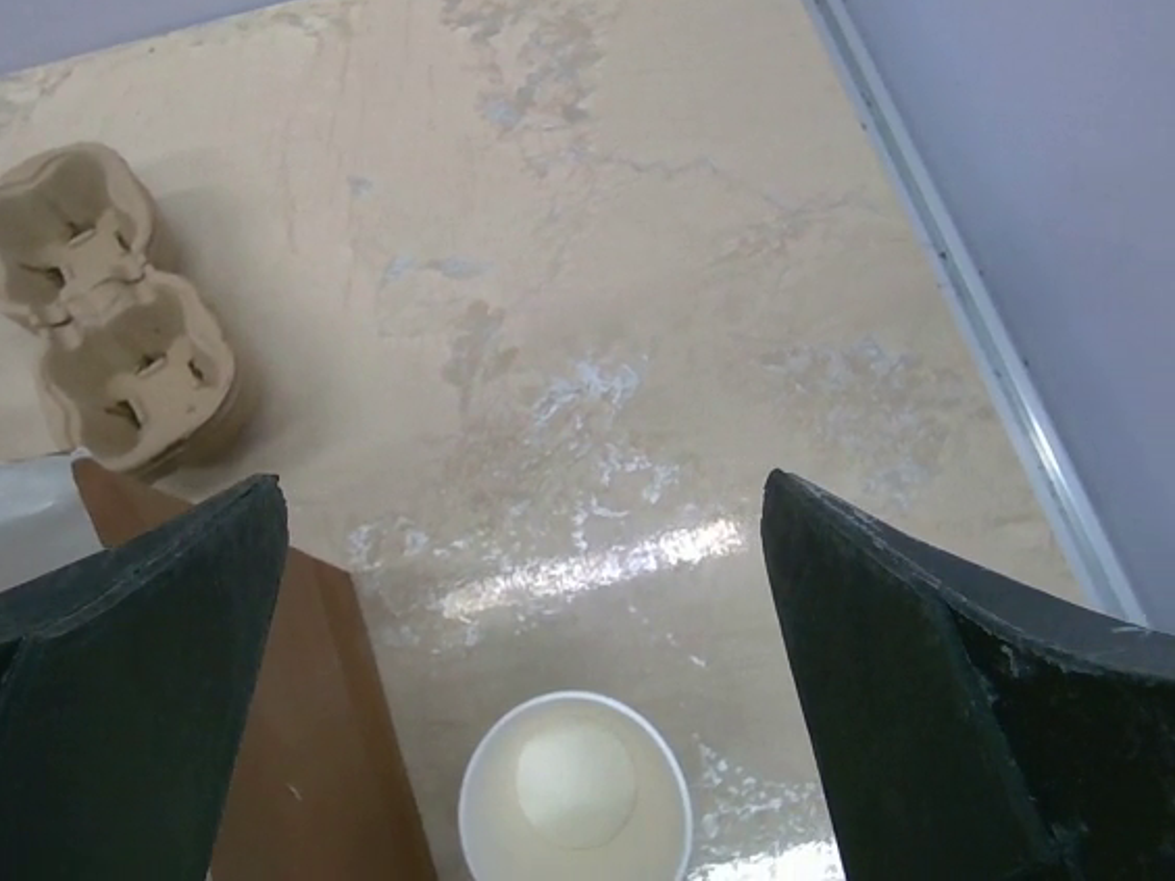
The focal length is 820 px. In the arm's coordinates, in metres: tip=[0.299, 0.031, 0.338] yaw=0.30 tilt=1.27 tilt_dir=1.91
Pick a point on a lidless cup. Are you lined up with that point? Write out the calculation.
Lidless cup: pixel (576, 792)
Where the gripper would land if lowered vertically: (584, 653)
Error right in the image ≈ -0.005 m
Error up in the image ≈ -0.068 m
Image right, in the arm's axes = (cos(yaw), sin(yaw)) = (cos(0.30), sin(0.30)) = (0.955, 0.296)
Image up, in the arm's axes = (-sin(yaw), cos(yaw)) = (-0.296, 0.955)
Move = error right × image right + error up × image up = -0.005 × (0.955, 0.296) + (-0.068) × (-0.296, 0.955) = (0.015, -0.066) m
New position = tip + move = (0.299, 0.031) + (0.015, -0.066) = (0.314, -0.035) m
Length of the move = √(0.015² + (-0.066)²) = 0.068 m
Lined up (within 0.02 m)? 0.068 ≥ 0.02, so no
